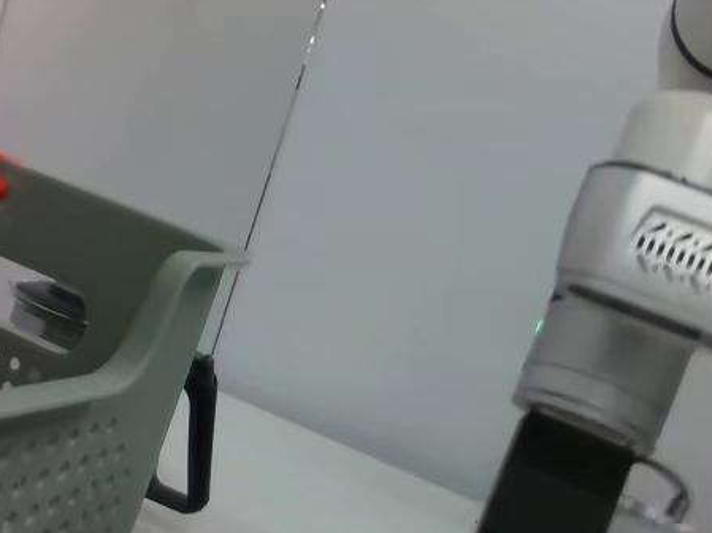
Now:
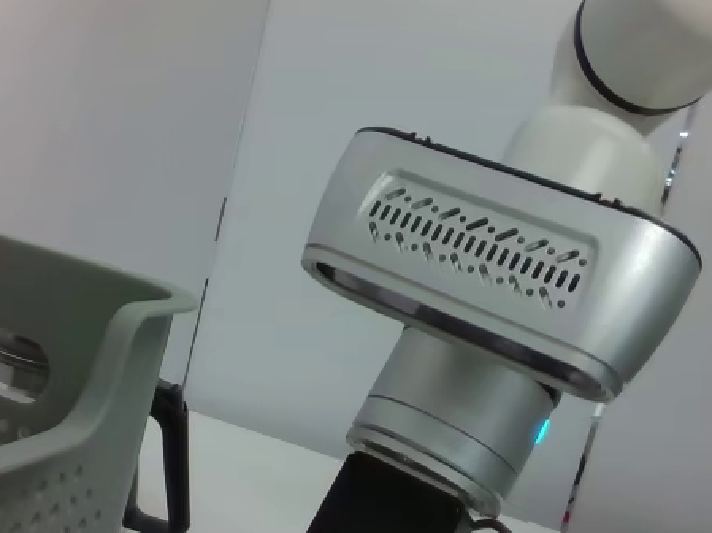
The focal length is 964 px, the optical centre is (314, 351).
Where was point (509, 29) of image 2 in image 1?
[578, 25]
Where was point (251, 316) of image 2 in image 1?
[285, 298]
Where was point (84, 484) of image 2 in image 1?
[117, 438]
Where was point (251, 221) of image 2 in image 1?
[294, 201]
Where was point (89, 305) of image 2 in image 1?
[134, 256]
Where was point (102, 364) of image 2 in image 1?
[148, 311]
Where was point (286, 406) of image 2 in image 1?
[312, 393]
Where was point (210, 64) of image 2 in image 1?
[268, 35]
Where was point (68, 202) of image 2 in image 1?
[114, 161]
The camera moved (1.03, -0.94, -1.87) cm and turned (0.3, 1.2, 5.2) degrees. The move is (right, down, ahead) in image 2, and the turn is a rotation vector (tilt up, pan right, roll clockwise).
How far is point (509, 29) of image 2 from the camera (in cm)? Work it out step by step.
Match in image 1: (578, 25)
Lens distortion: small
Without the rotation = (578, 25) rotated by (-0.3, -1.2, -5.2) degrees = (526, 11)
Parallax in y = 11 - 29 = -18 px
Pixels from centre = 11 - 351 = -340 px
Depth = (focal length × move down - pixels from centre × move ahead) / parallax = (964 × (-0.94) - (-340) × (-1.87)) / (-18) = (-906.16 - 635.8) / (-18) = -1541.96 / (-18) = 85.7 cm
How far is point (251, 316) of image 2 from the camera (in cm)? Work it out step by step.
Match in image 1: (285, 298)
Lens distortion: small
Without the rotation = (285, 298) rotated by (-0.3, -1.2, -5.2) degrees = (260, 307)
Parallax in x = 260 - 251 = 9 px, too small to triangulate
Depth ≈ 94.7 cm
